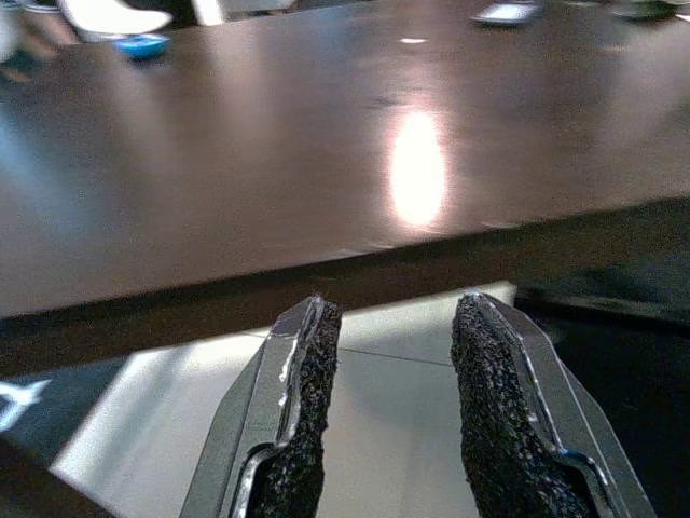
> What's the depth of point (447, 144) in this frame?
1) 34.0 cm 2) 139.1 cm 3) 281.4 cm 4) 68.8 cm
1
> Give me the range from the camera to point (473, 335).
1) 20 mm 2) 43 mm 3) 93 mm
3
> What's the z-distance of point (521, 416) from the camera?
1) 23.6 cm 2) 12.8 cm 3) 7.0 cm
3
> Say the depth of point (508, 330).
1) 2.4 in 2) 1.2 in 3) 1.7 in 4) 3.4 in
4
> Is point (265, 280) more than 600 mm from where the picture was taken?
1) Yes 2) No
2
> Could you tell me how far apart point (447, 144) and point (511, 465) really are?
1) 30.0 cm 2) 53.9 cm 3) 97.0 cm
1
